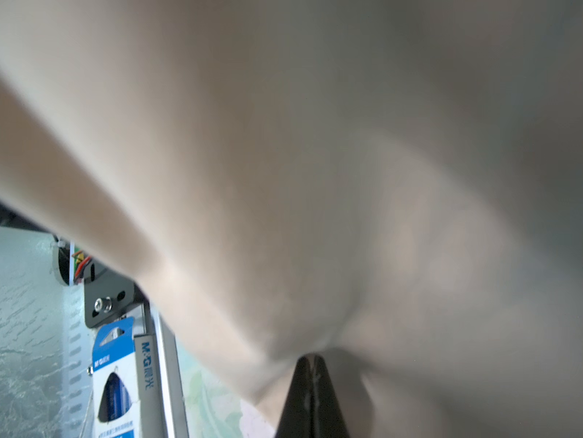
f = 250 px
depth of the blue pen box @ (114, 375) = 0.178 m
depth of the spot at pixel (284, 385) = 0.117 m
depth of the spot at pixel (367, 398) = 0.101 m
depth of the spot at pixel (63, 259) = 0.275 m
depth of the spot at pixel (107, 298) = 0.206 m
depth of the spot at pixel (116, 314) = 0.200 m
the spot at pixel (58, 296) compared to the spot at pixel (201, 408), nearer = The spot at pixel (201, 408)
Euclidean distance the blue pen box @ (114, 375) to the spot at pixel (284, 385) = 0.138 m
